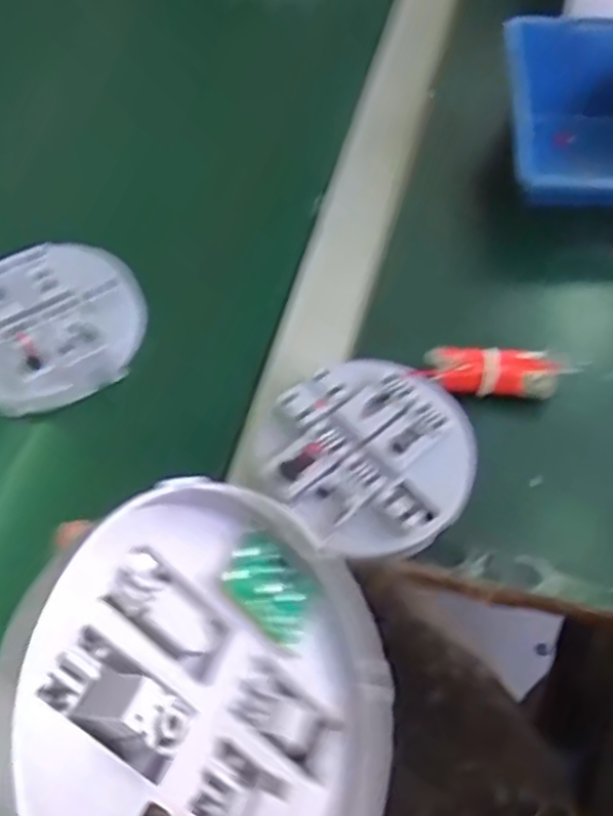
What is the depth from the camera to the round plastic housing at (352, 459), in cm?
34.2
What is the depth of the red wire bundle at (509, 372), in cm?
36.7
